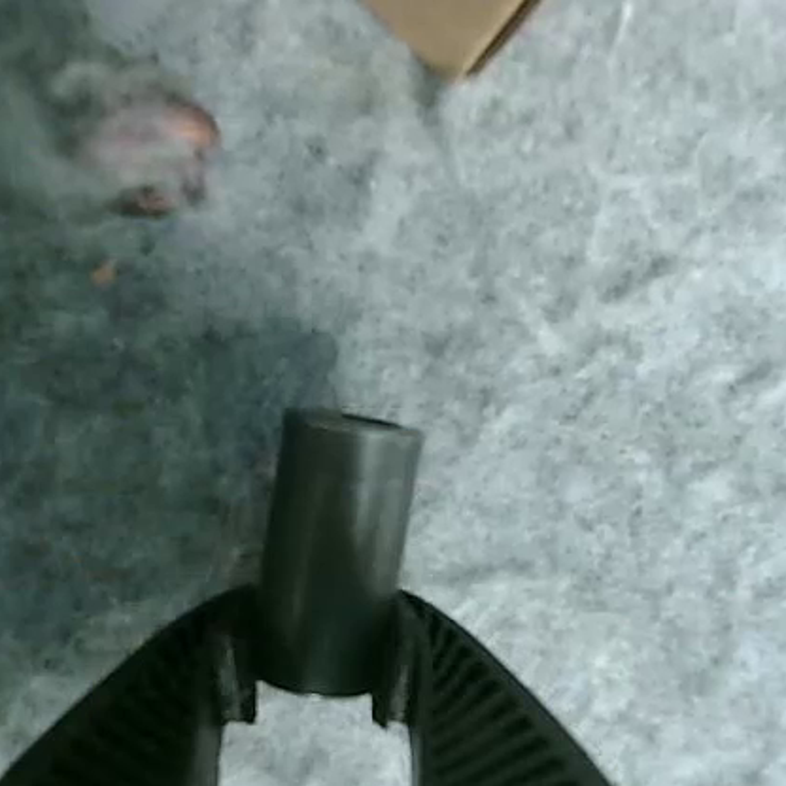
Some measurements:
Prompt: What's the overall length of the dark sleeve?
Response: 37 mm

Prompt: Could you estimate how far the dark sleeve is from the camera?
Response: 111 mm

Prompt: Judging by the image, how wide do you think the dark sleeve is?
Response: 19 mm

